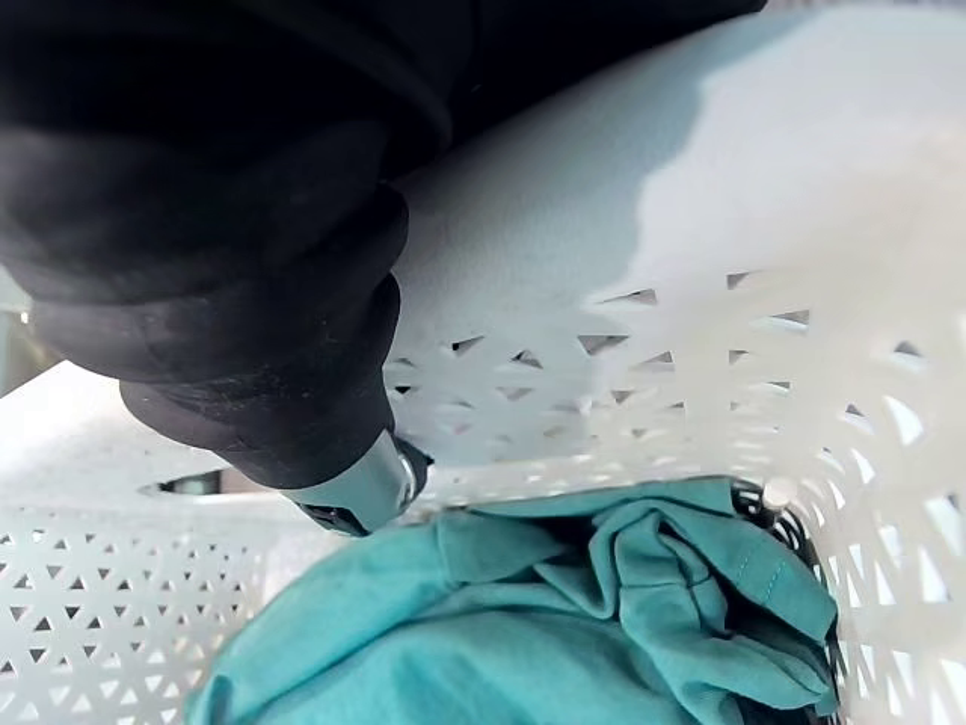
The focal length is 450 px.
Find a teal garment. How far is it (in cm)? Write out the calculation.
Location: (529, 620)
Endpoints: (272, 601), (833, 601)
Size in the image = 833 - 272 = 561 px
Real size ~ 21.3 cm
Distance from the camera = focal length * real size / size in the image = 450 * 21.3 / 561 = 17.1 cm
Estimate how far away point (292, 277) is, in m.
0.049
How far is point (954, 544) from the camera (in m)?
0.086
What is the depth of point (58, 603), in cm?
18.6
